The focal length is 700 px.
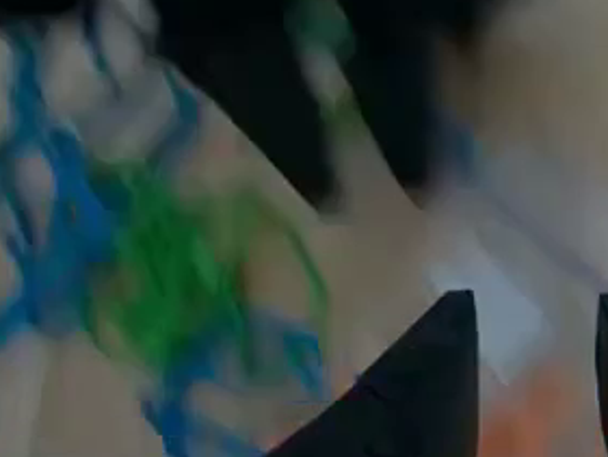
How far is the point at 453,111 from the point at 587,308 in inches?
3.96

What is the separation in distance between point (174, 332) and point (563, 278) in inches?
5.84

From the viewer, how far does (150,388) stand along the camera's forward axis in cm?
28.4

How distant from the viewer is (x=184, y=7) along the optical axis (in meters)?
0.212

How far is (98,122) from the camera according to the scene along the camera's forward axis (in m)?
0.368

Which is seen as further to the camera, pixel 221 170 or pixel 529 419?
pixel 221 170

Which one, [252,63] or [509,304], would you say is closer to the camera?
[252,63]

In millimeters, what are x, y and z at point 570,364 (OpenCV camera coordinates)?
(86, 45, 218)

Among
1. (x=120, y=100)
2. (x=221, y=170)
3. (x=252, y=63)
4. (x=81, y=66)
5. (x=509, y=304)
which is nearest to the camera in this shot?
(x=252, y=63)

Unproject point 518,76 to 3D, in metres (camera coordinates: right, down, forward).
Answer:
(0.087, -0.062, 0.276)

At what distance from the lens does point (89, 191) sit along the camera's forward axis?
0.344m

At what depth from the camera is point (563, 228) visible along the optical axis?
0.784ft

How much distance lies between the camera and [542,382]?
220 mm

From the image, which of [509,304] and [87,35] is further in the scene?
[87,35]

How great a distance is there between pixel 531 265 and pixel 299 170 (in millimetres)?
90

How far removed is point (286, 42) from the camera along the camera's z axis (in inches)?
8.05

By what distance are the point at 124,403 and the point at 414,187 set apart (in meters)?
0.142

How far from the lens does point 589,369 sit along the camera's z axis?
0.215 m

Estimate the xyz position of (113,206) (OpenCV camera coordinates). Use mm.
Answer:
(-80, -10, 332)

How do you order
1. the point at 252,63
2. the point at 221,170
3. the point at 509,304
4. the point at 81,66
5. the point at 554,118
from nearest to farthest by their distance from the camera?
the point at 252,63
the point at 509,304
the point at 554,118
the point at 221,170
the point at 81,66

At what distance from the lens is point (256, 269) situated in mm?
288

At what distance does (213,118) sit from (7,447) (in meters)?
0.155
